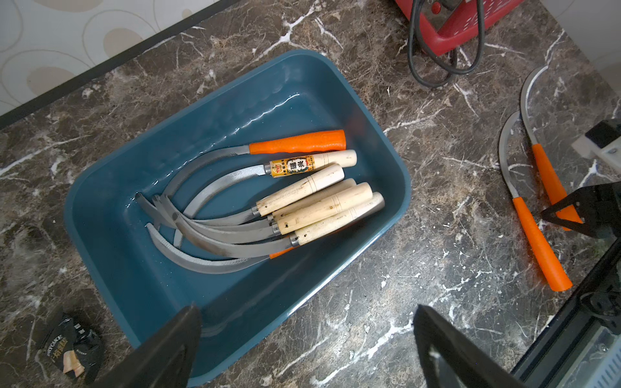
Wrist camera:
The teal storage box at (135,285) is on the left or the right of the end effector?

left

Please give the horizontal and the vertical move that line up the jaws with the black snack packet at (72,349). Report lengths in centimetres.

27.2 to the left, then 17.6 down

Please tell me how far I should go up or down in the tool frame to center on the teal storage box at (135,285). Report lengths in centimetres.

11.3 down

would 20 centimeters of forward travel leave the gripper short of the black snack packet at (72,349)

no

